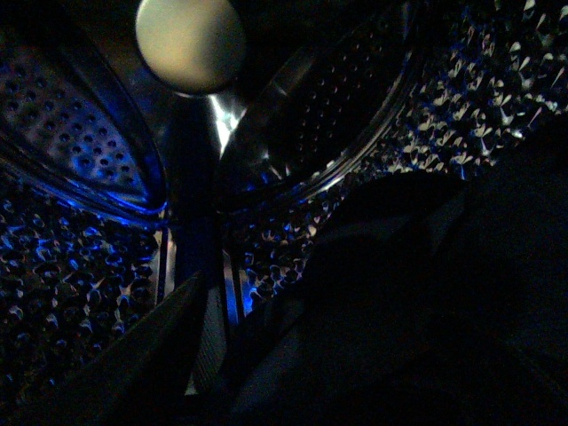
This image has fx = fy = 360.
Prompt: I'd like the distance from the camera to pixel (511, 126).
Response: 29.1 centimetres

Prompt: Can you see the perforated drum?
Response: yes

